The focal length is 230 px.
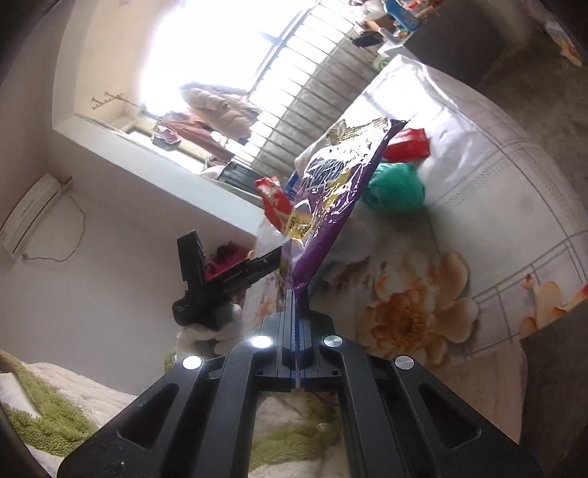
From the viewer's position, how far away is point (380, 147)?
0.101 metres

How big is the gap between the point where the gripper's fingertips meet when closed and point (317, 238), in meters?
0.045

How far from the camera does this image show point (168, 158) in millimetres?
1434

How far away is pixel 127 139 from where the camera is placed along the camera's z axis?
1261mm

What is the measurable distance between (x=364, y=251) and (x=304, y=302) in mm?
158

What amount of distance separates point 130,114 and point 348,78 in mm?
2562

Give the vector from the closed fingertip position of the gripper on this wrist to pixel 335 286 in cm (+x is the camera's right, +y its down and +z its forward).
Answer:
(4.0, 1.6, 13.6)

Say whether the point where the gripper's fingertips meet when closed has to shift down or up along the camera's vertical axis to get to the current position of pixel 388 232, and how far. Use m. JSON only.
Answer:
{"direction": "up", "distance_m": 0.046}

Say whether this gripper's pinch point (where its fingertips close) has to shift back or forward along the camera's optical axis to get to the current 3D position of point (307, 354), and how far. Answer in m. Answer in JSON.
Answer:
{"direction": "back", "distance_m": 0.053}

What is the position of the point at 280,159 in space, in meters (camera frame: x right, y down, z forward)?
(-0.247, -0.989, 2.573)

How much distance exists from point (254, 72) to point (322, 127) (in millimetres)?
963

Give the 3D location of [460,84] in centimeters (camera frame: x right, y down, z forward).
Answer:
(21.1, -20.9, 18.6)

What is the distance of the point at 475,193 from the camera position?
0.465 feet

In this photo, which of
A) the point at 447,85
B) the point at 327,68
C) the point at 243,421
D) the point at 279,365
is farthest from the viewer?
the point at 327,68

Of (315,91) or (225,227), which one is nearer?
(225,227)

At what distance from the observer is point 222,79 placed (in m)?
1.815

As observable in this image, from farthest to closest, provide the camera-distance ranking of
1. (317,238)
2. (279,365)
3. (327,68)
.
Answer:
1. (327,68)
2. (317,238)
3. (279,365)

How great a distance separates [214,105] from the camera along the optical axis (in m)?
1.538

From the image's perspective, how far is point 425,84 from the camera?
0.254m

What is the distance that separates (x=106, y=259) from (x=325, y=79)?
2.546 meters

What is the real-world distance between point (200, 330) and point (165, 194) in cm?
136.4

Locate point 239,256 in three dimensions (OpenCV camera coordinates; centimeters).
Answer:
(-42.5, 9.7, 150.7)

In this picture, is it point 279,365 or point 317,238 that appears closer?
point 279,365

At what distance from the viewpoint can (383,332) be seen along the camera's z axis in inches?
6.71

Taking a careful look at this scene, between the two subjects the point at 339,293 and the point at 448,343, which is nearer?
the point at 448,343

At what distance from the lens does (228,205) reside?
4.938 ft

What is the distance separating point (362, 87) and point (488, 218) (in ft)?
7.884
